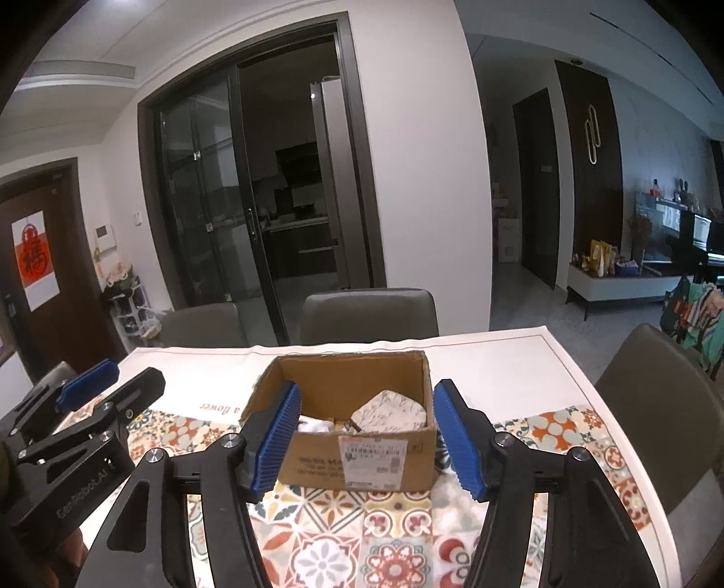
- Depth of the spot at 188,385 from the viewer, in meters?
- 0.611 m
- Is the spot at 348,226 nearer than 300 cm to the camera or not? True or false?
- true
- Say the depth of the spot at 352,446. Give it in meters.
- 0.278 m
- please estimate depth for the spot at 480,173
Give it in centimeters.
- 117.3 cm
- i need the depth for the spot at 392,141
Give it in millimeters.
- 1159 mm
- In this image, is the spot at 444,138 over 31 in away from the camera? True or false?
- true
